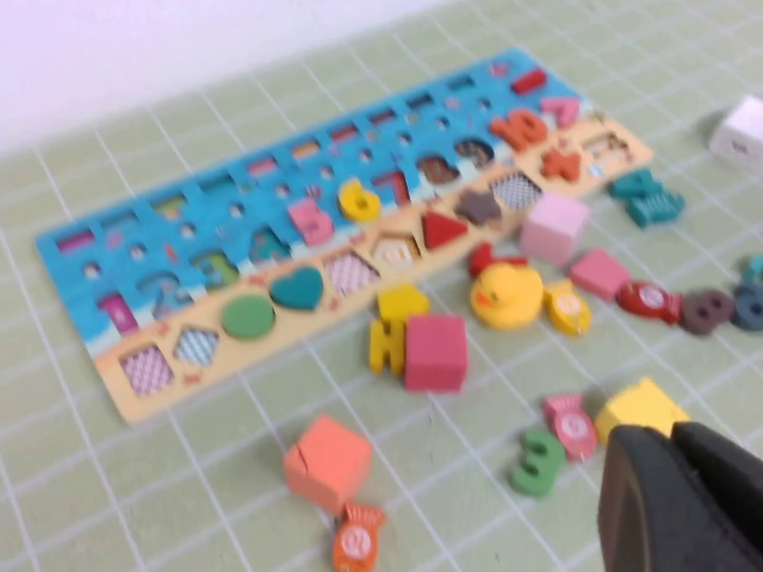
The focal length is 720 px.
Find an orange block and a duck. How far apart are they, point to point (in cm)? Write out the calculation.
Orange block: at (327, 465), depth ~ 38.3 cm
Duck: at (507, 291), depth ~ 46.5 cm
Gap across the image ~ 14.3 cm
Depth gap = 46.5 - 38.3 = 8.2 cm
Total distance = sqrt(gap across the image**2 + depth gap**2) = sqrt(14.3**2 + 8.2**2) = 16.5 cm
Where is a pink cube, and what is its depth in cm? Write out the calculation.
Position in the image: (552, 229)
Opposite edges: (540, 258), (565, 197)
Apparent size = sqrt((565 - 540)**2 + (258 - 197)**2) = 66 px
Physical size ~ 4.6 cm
Depth = focal length * physical size / apparent size = 720 * 4.6 / 66 = 50.2 cm
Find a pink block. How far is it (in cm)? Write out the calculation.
Position in the image: (435, 336)
Opposite edges: (436, 315), (436, 391)
Apparent size = 391 - 315 = 76 px
Physical size ~ 4.7 cm
Depth = focal length * physical size / apparent size = 720 * 4.7 / 76 = 44.5 cm
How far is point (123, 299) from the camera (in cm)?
49.2
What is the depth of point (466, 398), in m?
0.452
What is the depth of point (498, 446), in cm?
43.3
